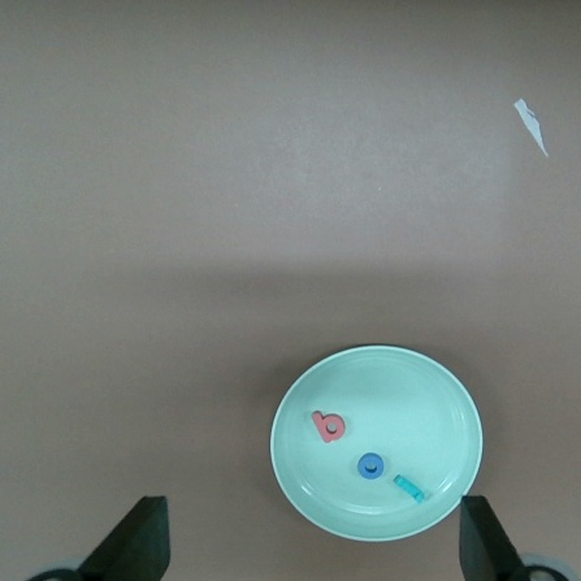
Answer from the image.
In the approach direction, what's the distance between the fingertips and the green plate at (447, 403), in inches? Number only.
12.2
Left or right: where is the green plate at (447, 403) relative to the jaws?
right
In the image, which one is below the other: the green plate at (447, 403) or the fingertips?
the fingertips
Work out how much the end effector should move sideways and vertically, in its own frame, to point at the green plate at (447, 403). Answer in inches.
right 4.1, down 1.8
